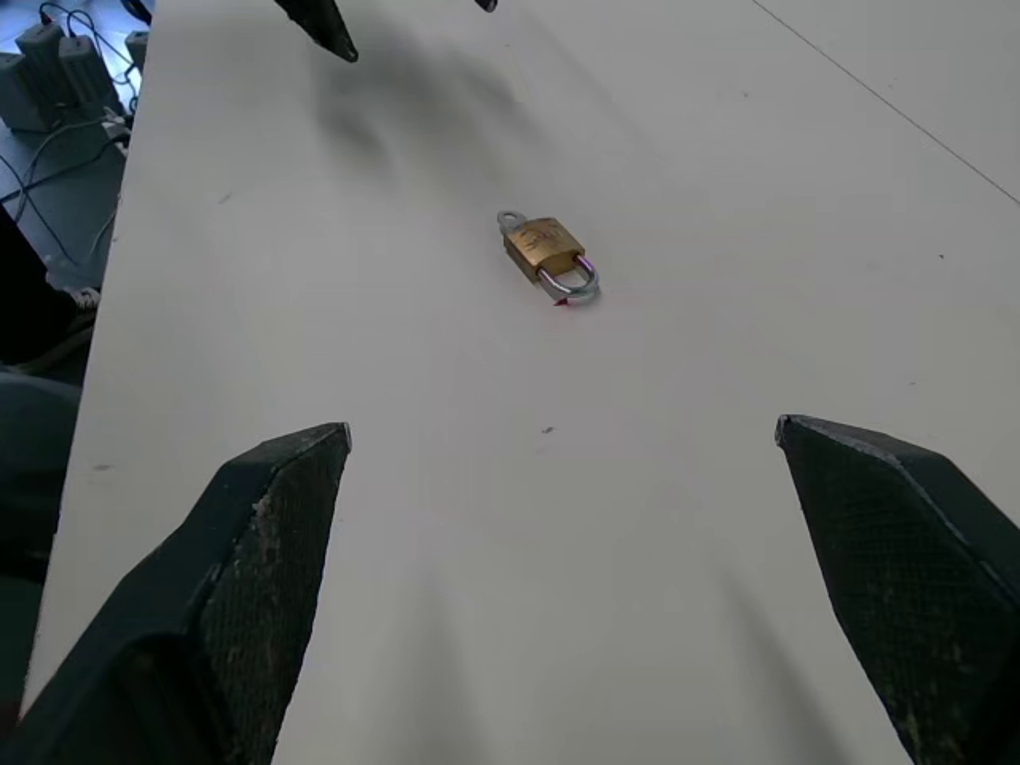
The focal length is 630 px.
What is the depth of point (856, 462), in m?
0.080
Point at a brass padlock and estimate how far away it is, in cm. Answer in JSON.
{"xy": [544, 247], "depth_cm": 23.6}
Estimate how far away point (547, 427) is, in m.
0.199
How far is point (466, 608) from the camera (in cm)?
16.4
